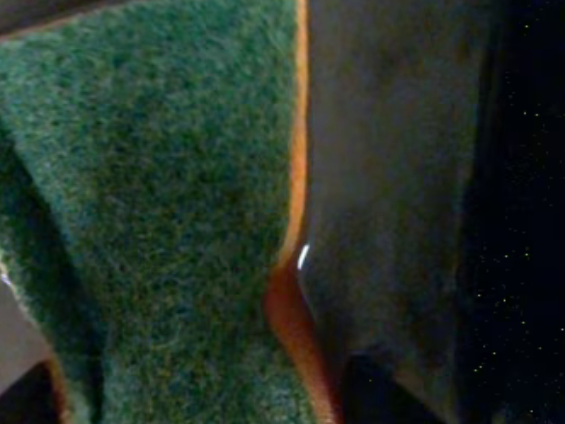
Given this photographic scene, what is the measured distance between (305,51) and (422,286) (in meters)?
0.046

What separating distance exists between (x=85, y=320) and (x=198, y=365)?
0.020m

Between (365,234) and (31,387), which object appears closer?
(31,387)

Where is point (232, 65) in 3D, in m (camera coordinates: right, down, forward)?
(-0.008, -0.023, 0.085)

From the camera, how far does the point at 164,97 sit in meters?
0.084

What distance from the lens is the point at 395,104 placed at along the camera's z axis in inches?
3.60

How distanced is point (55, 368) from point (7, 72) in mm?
49

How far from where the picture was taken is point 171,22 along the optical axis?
0.081 metres

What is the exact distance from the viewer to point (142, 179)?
0.283ft

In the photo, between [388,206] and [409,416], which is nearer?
[409,416]

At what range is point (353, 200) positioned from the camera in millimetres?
96

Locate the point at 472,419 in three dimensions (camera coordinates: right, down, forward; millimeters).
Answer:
(33, 36, 103)

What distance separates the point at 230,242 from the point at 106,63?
34mm

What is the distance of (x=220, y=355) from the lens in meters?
0.088

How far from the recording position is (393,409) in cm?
7.7

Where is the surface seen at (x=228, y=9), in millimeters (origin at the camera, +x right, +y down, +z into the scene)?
(-8, -31, 83)

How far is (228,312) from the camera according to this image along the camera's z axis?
89 millimetres

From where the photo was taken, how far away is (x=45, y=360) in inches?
3.58

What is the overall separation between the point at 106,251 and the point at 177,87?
0.094 ft

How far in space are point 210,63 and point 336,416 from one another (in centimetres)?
6.0
